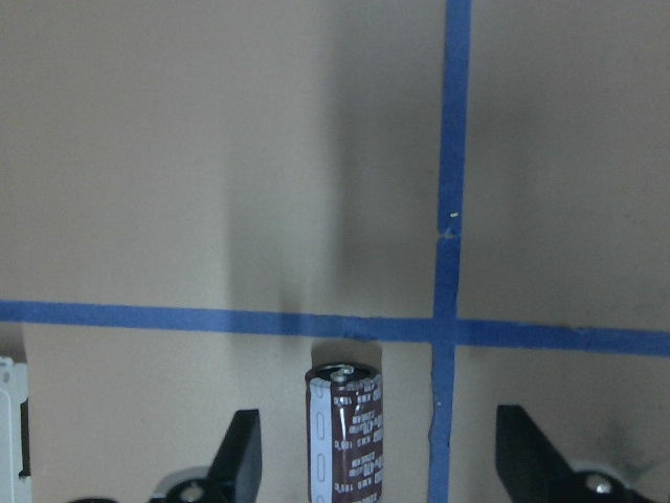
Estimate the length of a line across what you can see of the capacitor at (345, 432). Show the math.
True size: about 2.9 cm
Endpoints: (308, 432), (382, 432)
Apparent size = 382 - 308 = 74 px
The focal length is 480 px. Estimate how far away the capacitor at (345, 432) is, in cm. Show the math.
Depth = focal length * true size / apparent size = 480 * 2.9 / 74 = 18.8 cm
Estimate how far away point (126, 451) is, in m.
0.221
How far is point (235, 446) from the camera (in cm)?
12.7
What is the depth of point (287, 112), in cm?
20.4
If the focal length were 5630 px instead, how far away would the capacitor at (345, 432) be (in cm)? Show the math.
Depth = focal length * true size / apparent size = 5630 * 2.9 / 74 = 220.6 cm
